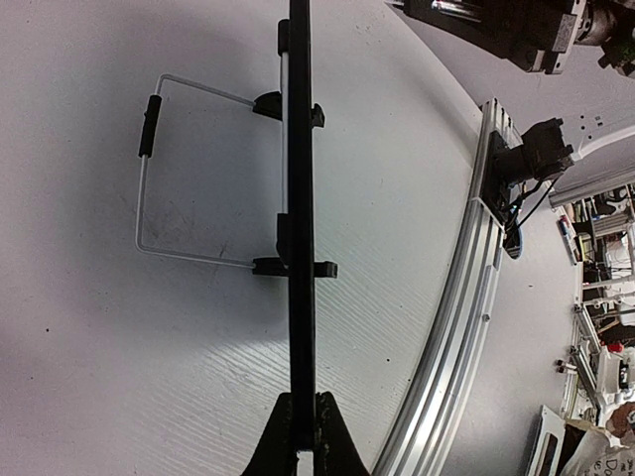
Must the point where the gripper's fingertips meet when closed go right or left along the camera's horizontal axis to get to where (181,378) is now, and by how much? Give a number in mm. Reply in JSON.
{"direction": "left", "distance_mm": 96}

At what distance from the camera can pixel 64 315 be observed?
0.626 ft

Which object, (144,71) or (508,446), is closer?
(144,71)

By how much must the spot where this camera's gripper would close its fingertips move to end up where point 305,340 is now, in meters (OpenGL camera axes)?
(-0.001, 0.026, 0.017)

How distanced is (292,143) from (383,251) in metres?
0.293

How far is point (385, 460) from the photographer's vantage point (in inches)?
11.51

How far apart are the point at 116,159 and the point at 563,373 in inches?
35.20

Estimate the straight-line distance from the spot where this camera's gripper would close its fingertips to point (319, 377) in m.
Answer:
0.207

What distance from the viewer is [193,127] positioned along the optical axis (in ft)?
0.914

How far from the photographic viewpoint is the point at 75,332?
19.2 cm

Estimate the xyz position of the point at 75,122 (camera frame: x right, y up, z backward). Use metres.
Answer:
(-0.191, 0.089, -0.222)

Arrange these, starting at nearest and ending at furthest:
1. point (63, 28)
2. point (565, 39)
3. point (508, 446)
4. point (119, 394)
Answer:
point (565, 39) < point (119, 394) < point (63, 28) < point (508, 446)

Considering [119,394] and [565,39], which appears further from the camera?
[119,394]

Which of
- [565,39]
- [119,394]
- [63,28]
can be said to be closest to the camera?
[565,39]

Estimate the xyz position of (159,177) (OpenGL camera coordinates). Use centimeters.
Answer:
(-12.1, 4.4, -25.3)

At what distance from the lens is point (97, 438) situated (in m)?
0.179

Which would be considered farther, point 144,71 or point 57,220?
point 144,71

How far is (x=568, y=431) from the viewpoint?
56.7cm

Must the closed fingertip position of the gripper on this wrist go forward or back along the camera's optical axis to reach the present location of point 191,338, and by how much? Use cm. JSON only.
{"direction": "forward", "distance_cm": 14.3}

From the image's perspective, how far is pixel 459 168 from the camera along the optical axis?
49.6 cm

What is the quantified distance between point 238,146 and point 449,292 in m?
0.310

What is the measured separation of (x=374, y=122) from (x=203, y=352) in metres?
0.329

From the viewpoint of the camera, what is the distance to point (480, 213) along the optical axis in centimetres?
47.4

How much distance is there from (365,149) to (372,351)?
0.227 metres

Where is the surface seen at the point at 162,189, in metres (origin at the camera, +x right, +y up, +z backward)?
(-0.117, 0.033, -0.252)

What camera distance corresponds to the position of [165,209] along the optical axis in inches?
9.83

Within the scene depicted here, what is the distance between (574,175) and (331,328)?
0.736 m
